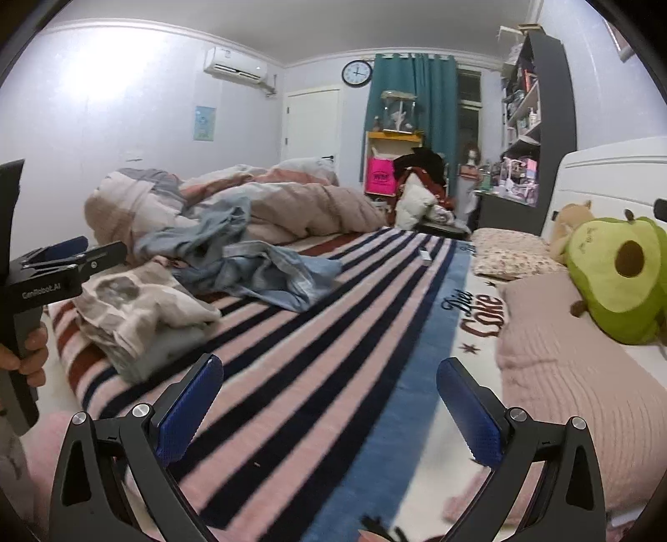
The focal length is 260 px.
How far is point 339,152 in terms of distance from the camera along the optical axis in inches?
120.17

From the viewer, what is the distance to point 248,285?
573 millimetres

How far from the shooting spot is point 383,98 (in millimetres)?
2272

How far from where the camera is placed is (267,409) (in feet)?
0.950

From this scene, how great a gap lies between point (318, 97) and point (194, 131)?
1.744 m

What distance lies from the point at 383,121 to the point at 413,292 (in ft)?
8.768

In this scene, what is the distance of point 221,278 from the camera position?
1.800 ft

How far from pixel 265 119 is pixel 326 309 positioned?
11.386 feet

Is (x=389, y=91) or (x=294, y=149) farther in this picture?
(x=294, y=149)

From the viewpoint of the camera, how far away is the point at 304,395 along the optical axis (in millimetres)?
319

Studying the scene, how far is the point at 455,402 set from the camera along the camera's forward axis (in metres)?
0.087

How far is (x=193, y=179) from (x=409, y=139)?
2.383 meters

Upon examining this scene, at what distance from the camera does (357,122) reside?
9.129 ft

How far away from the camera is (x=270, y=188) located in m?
0.853

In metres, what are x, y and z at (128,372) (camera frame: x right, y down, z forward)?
(-0.280, 0.125, 0.265)

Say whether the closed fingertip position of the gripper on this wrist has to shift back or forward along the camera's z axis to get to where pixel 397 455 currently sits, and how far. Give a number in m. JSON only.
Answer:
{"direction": "forward", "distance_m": 0.103}

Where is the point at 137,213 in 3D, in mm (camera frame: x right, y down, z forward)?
(-571, -212, 594)

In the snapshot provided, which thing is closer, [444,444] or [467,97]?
[444,444]

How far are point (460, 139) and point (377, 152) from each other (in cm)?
102.4

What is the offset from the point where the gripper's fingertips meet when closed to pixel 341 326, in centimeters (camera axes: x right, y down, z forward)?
(2.6, 4.3, 35.2)

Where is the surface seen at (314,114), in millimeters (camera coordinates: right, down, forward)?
(-185, -2337, 2982)

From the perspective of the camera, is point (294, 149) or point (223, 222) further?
point (294, 149)

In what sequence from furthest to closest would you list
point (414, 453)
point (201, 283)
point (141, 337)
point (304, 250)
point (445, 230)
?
point (445, 230) → point (304, 250) → point (201, 283) → point (141, 337) → point (414, 453)

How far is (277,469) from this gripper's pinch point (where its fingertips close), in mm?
185

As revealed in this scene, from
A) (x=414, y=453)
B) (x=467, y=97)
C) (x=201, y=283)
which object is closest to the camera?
(x=414, y=453)

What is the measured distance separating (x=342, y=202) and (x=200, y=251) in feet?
2.109

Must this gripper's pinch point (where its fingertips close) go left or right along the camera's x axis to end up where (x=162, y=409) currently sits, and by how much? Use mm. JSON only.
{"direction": "left", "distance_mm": 57}
